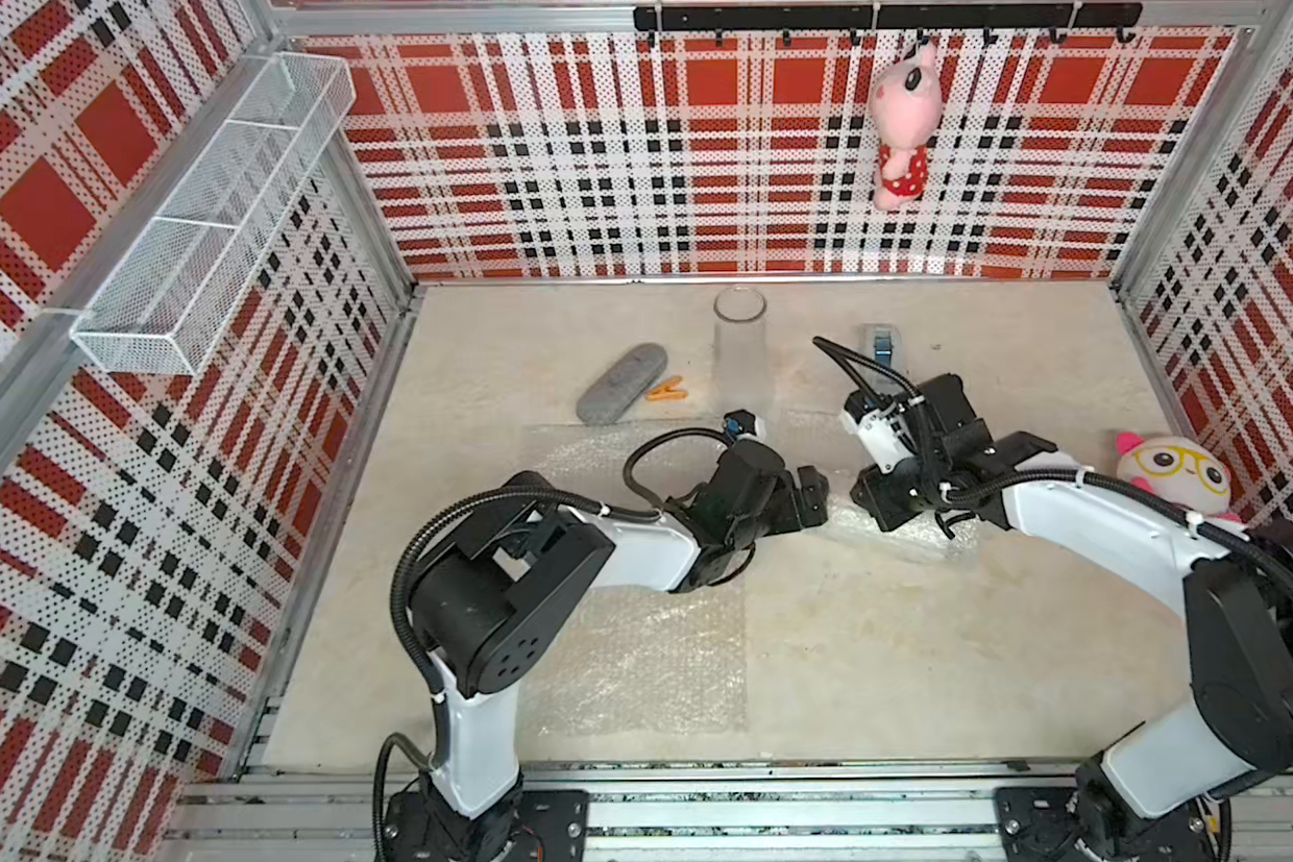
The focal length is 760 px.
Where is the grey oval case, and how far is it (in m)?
(621, 382), 1.074 m
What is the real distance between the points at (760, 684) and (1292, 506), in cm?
66.9
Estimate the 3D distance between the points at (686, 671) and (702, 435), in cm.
26.2
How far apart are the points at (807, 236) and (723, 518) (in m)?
0.621
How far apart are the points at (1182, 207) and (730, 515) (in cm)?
84.4
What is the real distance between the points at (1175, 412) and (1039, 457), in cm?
63.5
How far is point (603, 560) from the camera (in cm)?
53.4
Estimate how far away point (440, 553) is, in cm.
52.2
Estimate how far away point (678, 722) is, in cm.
81.3
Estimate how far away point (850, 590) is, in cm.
90.9
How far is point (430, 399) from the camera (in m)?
1.104
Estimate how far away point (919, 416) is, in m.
0.716
